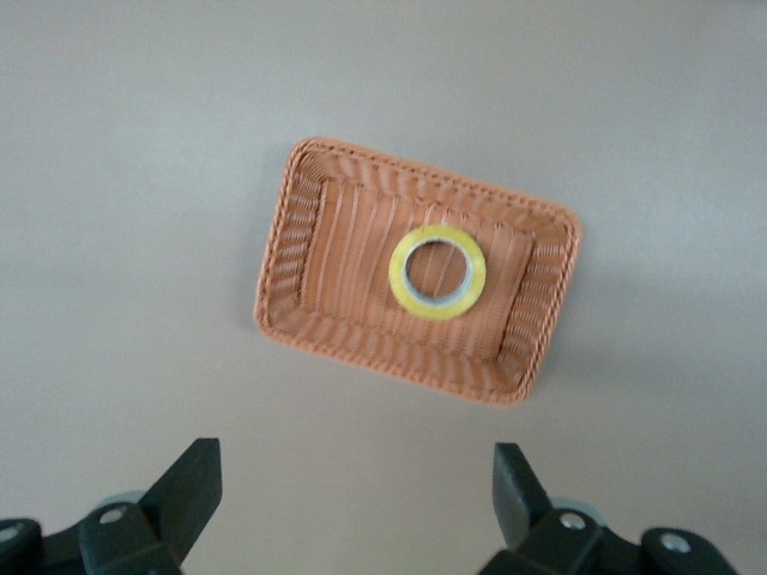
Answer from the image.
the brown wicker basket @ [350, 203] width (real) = 243 millimeters
